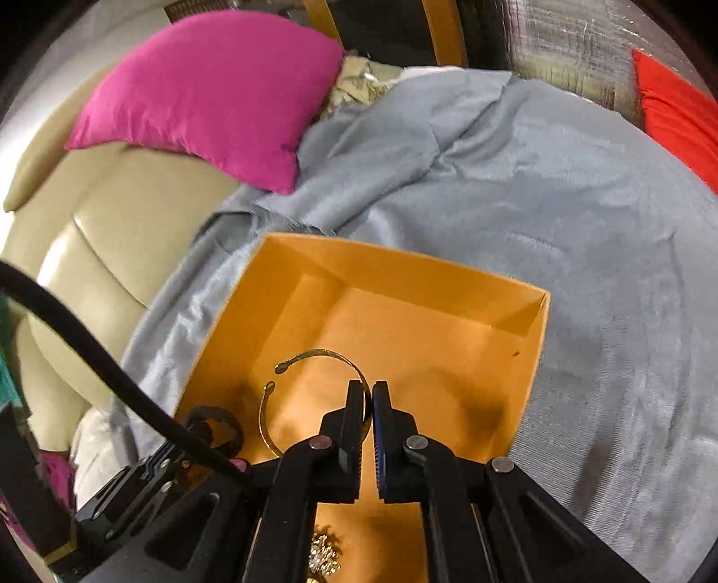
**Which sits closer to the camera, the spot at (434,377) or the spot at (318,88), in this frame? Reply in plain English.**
The spot at (434,377) is in front.

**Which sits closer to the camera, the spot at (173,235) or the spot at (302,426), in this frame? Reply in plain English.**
The spot at (302,426) is in front.

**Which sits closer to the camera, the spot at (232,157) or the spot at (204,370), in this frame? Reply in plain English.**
The spot at (204,370) is in front.

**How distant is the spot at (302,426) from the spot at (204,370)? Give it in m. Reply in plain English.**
About 0.081 m, straight-line.

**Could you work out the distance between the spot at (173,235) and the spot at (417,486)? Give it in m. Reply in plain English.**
0.377 m

